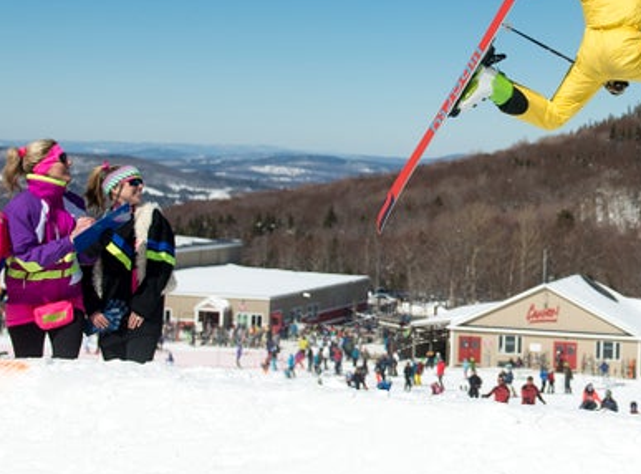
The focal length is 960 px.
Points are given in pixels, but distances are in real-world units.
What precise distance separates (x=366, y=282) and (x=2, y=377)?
51456mm

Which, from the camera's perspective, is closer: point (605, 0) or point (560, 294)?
point (605, 0)

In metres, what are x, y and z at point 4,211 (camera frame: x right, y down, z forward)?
(-1.70, -0.14, 5.21)

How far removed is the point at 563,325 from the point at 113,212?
30820 millimetres

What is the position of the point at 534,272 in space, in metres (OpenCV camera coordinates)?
(13.48, 2.23, 60.92)

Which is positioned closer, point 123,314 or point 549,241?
point 123,314

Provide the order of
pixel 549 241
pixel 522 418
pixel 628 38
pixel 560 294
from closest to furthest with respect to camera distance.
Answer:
pixel 522 418, pixel 628 38, pixel 560 294, pixel 549 241

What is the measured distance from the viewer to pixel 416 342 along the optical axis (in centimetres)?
3625

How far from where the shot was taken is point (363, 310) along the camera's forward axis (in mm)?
54541

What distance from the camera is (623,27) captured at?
558 cm

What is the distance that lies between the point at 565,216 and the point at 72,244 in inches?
2637

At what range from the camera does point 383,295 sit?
6130 centimetres

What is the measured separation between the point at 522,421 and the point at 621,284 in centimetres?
6034

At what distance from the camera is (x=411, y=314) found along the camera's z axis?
177 feet

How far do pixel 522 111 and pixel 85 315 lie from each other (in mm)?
2980

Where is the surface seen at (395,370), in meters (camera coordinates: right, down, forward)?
(2.04, 3.64, 26.58)

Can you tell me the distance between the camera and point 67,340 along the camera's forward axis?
217 inches

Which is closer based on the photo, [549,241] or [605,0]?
[605,0]

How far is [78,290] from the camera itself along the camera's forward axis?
549 centimetres

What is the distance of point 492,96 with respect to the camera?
20.3 feet

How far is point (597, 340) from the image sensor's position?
3401 centimetres

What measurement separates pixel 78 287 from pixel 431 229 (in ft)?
245

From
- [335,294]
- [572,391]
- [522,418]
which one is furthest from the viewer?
[335,294]
